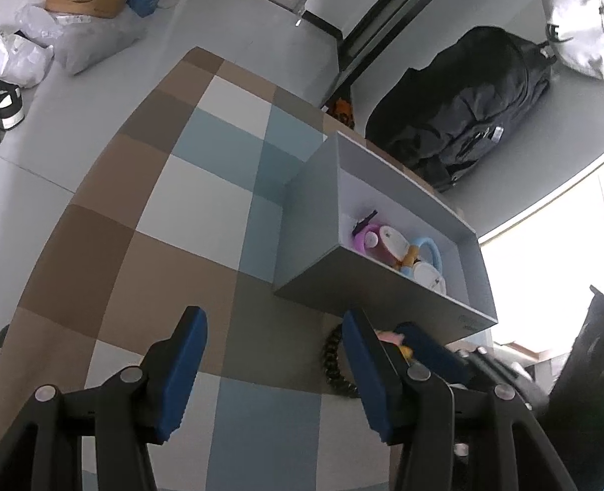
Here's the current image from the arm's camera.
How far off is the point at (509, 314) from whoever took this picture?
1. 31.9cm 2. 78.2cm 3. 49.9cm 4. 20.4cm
2
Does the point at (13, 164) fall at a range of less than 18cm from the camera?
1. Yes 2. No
2
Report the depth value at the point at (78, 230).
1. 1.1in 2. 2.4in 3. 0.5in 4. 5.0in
4
